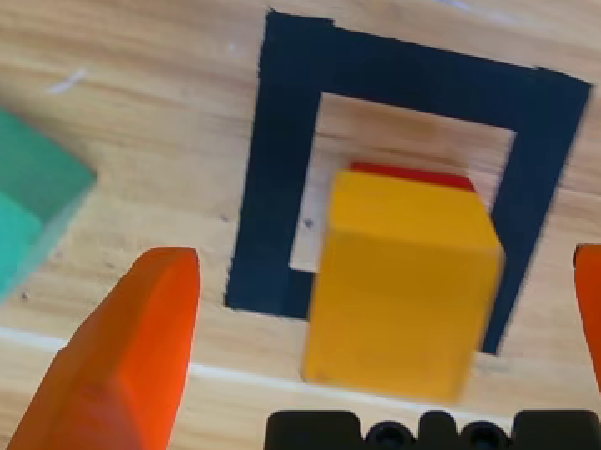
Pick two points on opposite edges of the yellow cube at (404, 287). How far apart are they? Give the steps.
Actual span: about 3.8 cm
Edge pixels: (319, 273), (491, 303)
Apparent span = sqrt((491 - 319)^2 + (303 - 273)^2) = 175 px
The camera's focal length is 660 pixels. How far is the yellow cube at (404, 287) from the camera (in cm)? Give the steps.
Distance = focal length * actual span / apparent span = 660 * 3.8 / 175 = 14.3 cm
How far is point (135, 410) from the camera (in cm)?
10.2
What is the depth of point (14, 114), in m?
0.208
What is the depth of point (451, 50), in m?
0.199
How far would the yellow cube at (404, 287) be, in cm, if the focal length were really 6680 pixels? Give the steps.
Distance = focal length * actual span / apparent span = 6680 * 3.8 / 175 = 145.1 cm
